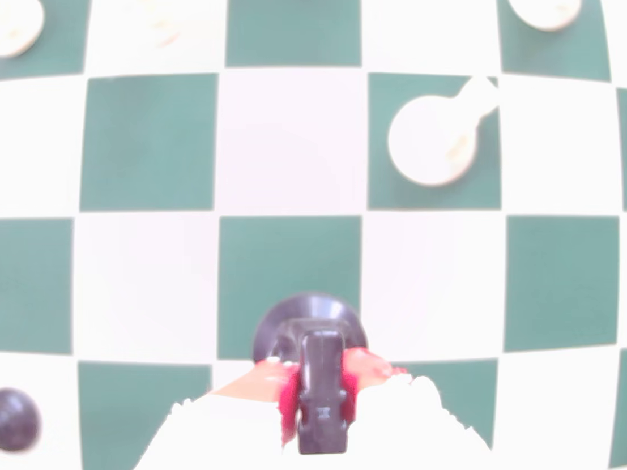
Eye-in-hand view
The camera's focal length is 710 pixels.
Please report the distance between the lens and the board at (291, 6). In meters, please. 0.178 m
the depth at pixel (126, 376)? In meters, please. 0.172 m
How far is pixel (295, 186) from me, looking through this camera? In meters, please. 0.176 m
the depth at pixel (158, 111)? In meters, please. 0.176 m
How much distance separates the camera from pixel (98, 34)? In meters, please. 0.176 m
